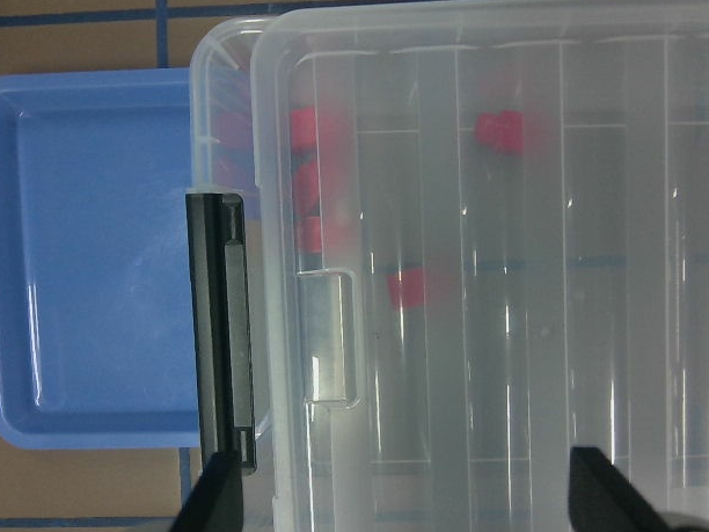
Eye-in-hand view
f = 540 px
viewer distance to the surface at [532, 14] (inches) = 10.3
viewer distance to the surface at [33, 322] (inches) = 19.3
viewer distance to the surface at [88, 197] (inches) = 19.2
